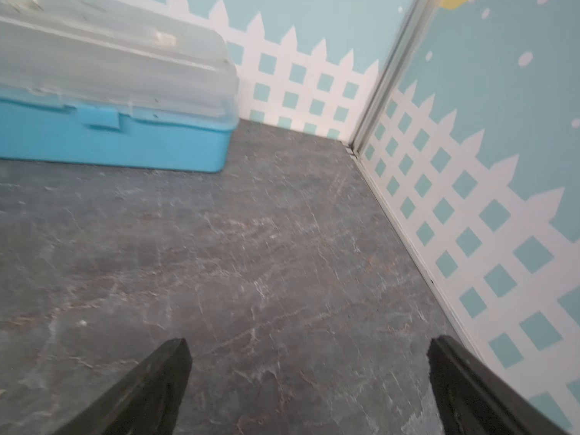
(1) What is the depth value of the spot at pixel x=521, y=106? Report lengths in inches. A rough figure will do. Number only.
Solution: 11
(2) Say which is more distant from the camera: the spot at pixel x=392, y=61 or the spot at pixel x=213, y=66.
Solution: spot at pixel x=392, y=61
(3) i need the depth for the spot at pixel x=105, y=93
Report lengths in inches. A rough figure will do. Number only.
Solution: 10
